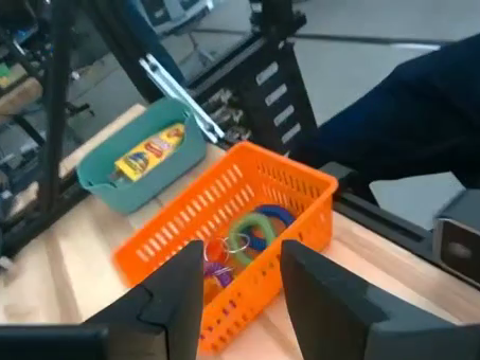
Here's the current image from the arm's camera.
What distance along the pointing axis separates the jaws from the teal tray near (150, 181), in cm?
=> 28.3cm
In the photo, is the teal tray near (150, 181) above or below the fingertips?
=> above
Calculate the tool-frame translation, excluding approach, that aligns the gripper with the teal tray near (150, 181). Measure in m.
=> left by 0.085m, then down by 0.067m
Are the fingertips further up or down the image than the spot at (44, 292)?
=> up
